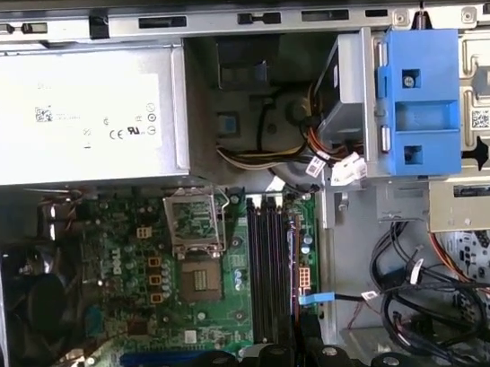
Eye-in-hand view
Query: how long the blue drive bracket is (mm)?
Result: 81 millimetres
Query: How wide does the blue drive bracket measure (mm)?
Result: 45 millimetres
